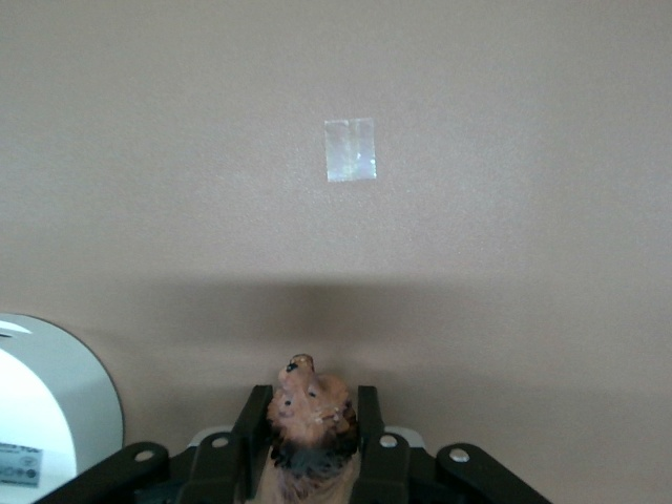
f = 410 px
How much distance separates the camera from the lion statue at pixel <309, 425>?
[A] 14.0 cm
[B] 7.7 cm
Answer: [A]
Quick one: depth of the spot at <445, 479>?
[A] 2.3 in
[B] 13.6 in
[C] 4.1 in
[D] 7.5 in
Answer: [C]
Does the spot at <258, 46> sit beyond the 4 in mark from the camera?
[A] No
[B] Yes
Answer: [B]
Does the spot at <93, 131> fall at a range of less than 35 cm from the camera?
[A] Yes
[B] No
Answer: [A]
